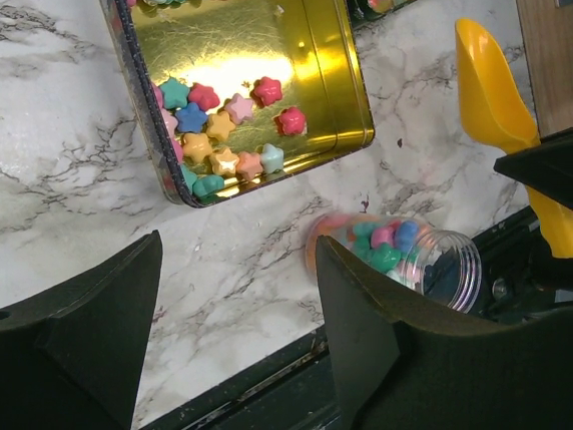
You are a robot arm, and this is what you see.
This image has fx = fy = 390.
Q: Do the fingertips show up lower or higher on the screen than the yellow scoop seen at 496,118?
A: lower
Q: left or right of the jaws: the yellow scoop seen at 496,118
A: right
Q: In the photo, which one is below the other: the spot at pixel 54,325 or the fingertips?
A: the spot at pixel 54,325
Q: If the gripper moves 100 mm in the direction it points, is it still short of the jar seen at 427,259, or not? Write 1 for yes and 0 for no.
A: 0
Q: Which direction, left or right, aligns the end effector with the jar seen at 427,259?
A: right
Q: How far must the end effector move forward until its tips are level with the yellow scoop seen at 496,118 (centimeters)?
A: 17.7 cm
